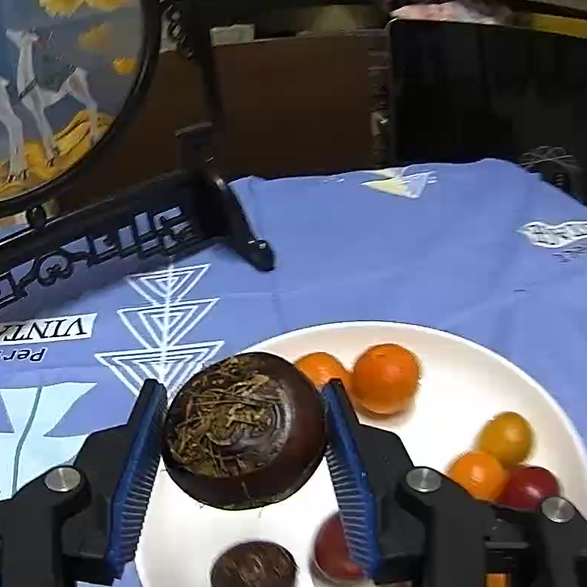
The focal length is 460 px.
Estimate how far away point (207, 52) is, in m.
0.397
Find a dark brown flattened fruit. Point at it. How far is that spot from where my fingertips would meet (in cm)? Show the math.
Where the fingertips would meet: pixel (240, 398), depth ≈ 13.1 cm
Dark brown flattened fruit: pixel (243, 436), depth ≈ 9.8 cm
Forward = object depth − fingertip depth = 9.8 − 13.1 = -3.3 cm
Right of the fingertips ≈ 0.1 cm
Down from the fingertips ≈ 0.0 cm
Total distance = √(forward² + right² + down²) = √((-3.3)² + 0.1² + 0.0²) = 3.3 cm
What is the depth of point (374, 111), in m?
1.082
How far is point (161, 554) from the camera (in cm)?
19.8
